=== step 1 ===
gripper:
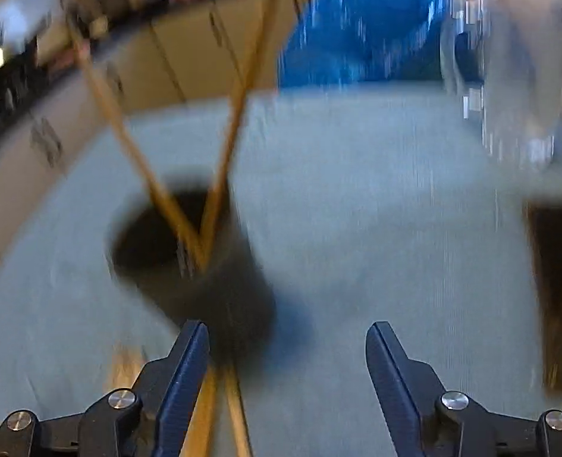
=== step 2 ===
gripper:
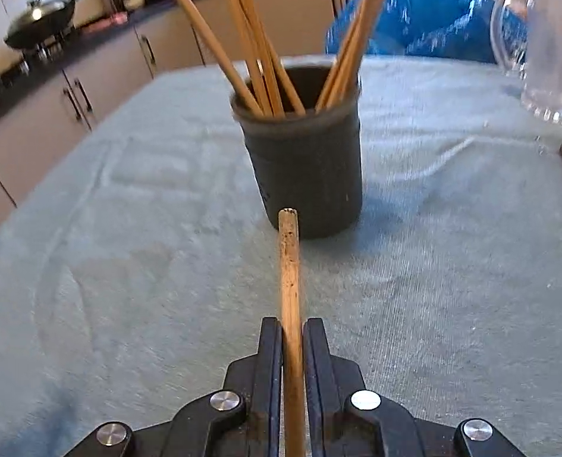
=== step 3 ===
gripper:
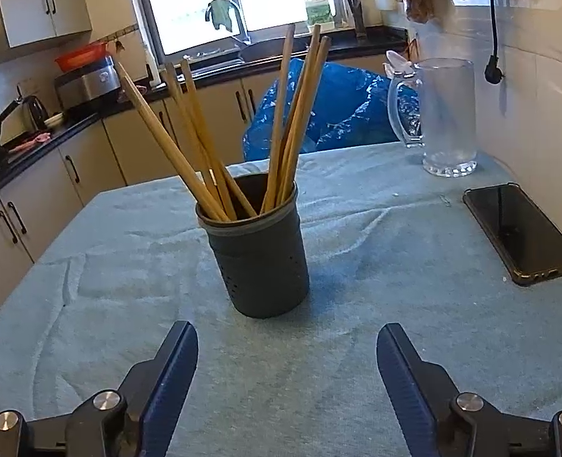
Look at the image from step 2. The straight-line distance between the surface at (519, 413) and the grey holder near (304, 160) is 188 mm.
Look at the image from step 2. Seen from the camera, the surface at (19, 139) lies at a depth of 871 mm.
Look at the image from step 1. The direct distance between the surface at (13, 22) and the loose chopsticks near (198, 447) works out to 1949 mm.
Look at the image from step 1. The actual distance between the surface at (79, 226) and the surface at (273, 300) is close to 297 mm.
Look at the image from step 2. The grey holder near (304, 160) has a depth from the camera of 212 mm.
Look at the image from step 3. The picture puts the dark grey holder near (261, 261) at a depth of 276 mm.
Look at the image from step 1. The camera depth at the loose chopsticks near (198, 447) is 196 mm.
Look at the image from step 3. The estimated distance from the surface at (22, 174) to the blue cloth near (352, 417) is 1333 mm.
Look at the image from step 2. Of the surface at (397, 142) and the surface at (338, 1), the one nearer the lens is the surface at (397, 142).
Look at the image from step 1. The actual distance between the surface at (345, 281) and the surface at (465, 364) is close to 105 mm.
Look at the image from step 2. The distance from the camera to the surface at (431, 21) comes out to 630 mm.
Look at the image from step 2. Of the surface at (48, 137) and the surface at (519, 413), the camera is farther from the surface at (48, 137).
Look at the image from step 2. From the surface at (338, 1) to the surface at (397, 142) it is 1220 mm.
